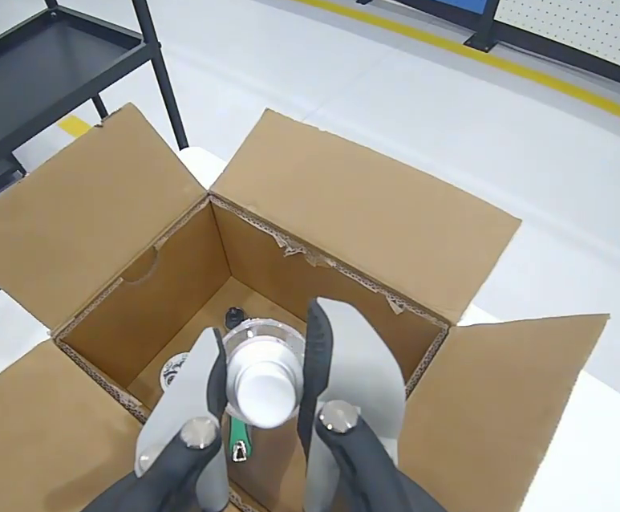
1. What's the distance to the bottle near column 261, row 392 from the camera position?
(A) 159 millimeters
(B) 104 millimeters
B
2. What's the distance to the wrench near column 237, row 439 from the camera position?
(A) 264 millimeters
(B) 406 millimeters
B
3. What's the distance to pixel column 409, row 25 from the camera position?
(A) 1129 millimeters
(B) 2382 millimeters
B
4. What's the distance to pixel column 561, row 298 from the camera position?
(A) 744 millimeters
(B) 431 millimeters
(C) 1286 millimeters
C
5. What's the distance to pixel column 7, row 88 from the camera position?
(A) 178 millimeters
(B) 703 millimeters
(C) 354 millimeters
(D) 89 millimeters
B
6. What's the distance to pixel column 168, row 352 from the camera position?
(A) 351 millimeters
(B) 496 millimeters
B
